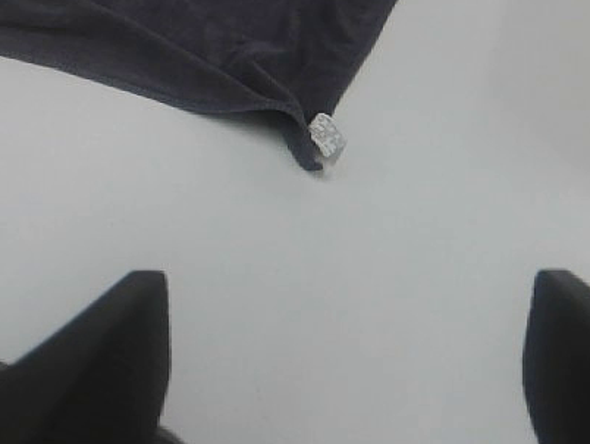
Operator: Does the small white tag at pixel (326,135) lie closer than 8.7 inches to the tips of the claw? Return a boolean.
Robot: False
